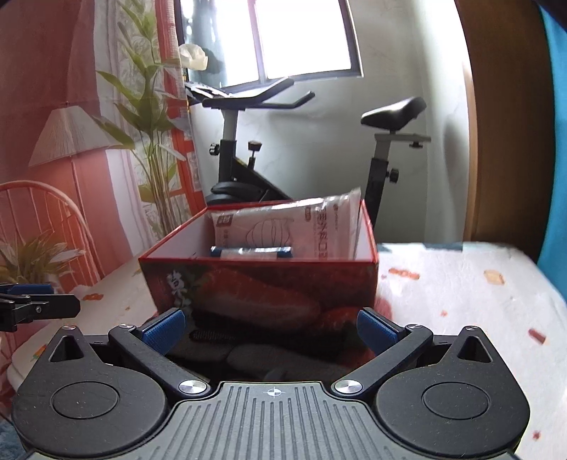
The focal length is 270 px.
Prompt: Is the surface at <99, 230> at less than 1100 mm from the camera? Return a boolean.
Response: True

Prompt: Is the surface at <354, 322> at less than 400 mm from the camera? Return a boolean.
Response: True

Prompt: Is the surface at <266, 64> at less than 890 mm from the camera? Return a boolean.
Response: False

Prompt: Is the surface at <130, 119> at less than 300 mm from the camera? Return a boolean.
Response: False

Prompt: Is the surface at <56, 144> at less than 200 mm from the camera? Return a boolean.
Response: False

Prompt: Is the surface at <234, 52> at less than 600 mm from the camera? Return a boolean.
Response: False

